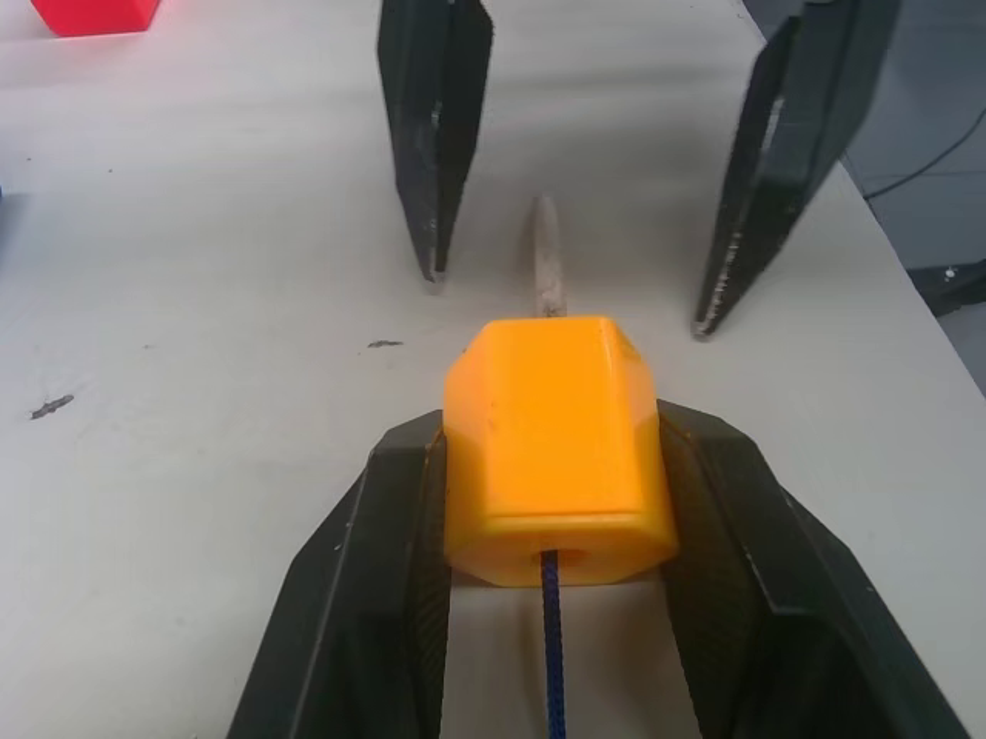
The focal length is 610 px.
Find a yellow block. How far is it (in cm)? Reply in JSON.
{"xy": [556, 468], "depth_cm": 7.4}
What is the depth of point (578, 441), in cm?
7.6
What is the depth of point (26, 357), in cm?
11.8
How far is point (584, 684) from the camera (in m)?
0.083
